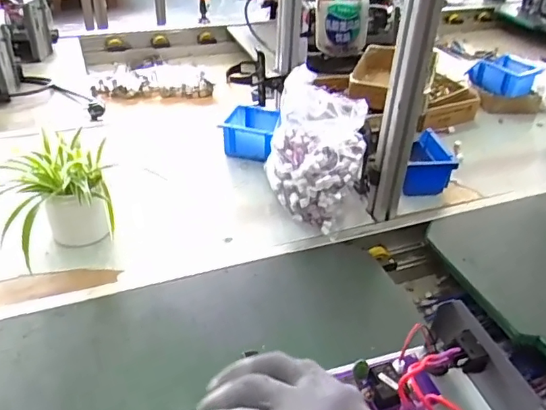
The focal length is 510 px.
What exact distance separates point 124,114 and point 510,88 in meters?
0.961

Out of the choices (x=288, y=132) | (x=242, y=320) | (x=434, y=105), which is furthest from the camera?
(x=434, y=105)

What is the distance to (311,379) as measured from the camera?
299mm

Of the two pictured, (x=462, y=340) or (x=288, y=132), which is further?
(x=288, y=132)

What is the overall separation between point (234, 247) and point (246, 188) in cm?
15.9

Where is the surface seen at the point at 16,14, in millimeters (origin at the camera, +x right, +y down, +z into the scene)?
(-676, -503, 1370)

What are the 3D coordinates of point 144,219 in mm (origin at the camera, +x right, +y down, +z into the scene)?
(-206, 23, 828)

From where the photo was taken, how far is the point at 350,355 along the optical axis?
66.0cm

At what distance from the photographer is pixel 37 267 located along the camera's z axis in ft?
2.517

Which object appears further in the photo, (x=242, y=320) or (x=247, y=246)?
(x=247, y=246)

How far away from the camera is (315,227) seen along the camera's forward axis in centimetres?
84.3

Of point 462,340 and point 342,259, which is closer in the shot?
point 462,340

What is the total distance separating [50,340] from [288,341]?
30.1 cm

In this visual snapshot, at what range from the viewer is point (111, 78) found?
1416mm

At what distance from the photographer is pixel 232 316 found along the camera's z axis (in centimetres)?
69.1

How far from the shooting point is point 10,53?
119.7 cm

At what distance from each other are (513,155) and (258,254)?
0.782 metres

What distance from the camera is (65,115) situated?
3.788 feet

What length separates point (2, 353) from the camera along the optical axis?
633 millimetres

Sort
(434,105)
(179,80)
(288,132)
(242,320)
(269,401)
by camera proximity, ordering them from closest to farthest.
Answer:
(269,401) < (242,320) < (288,132) < (434,105) < (179,80)

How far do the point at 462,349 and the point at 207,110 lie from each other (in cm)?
109.2

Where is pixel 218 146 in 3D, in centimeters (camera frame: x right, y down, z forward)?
(-11.0, -12.0, 104.6)

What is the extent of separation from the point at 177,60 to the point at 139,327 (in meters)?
1.175
